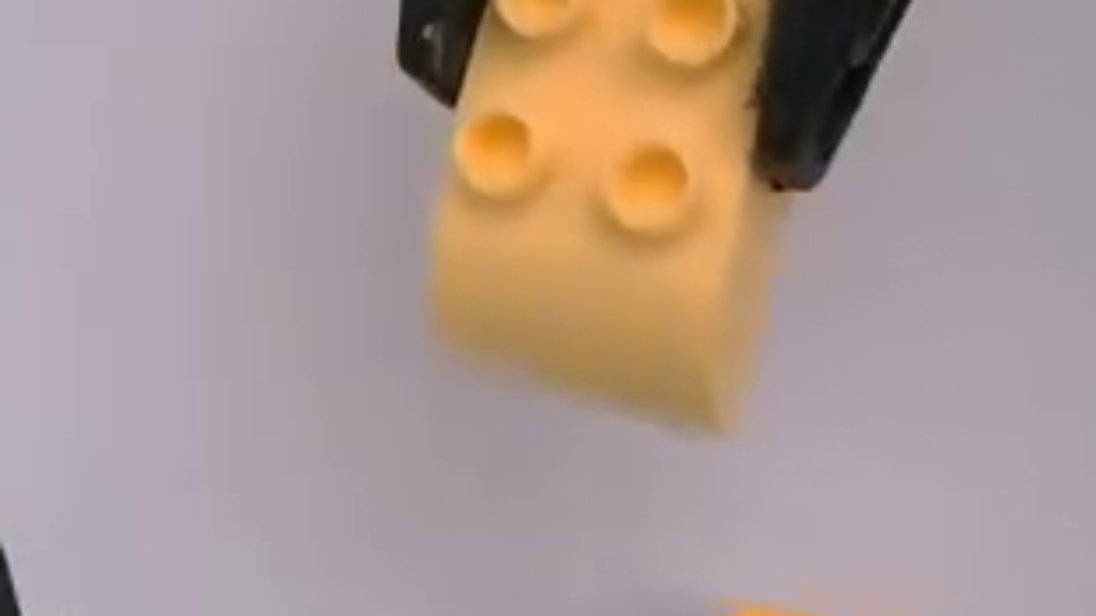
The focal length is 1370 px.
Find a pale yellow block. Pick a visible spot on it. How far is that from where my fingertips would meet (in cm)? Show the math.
Where the fingertips would meet: at (681, 610), depth: about 9.5 cm
Pale yellow block: at (611, 215), depth: about 13.2 cm
Ahead = object depth - fingertip depth = 13.2 - 9.5 = 3.7 cm
Right of the fingertips: about -0.7 cm
Down from the fingertips: about -2.5 cm
Total distance = sqrt(ahead^2 + right^2 + down^2) = sqrt(3.7^2 + (-0.7)^2 + (-2.5)^2) = 4.5 cm
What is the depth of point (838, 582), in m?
0.305
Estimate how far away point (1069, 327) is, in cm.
34.8
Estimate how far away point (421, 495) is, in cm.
30.3
